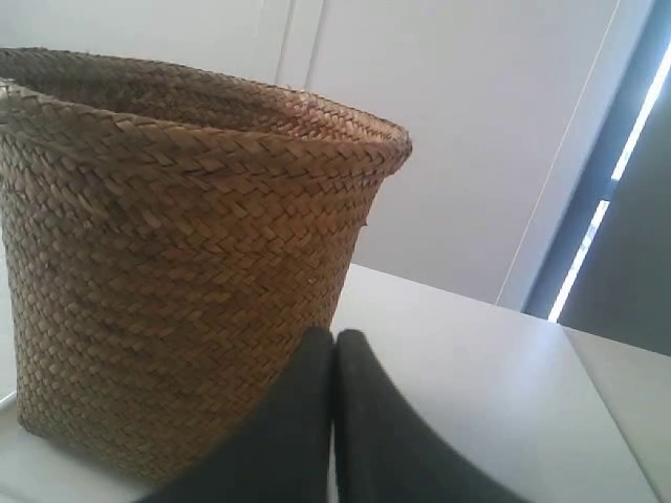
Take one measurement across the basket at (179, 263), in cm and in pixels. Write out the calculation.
Actual size ≈ 30.3 cm
Opposite edges: (126, 471), (211, 73)
Apparent size = sqrt((211 - 126)^2 + (471 - 73)^2) = 407 px
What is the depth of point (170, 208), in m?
0.236
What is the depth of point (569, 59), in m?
0.798
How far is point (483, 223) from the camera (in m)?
0.902
